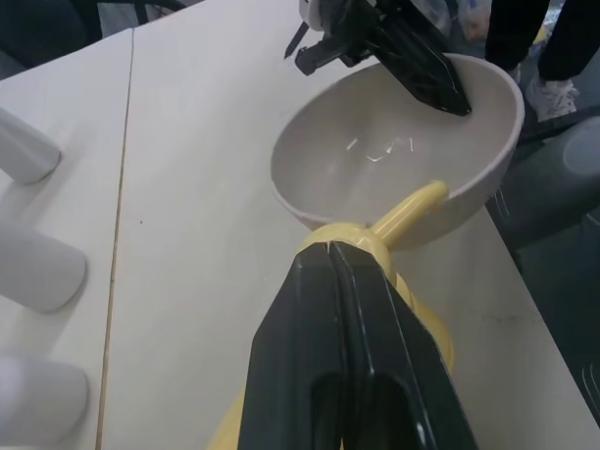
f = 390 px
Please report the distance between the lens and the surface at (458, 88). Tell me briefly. 22.8 centimeters or so.
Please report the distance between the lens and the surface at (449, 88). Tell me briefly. 22.8 centimeters or so.
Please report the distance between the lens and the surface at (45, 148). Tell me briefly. 53.1 centimeters or so.
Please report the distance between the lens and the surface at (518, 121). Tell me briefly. 18.1 centimeters or so.
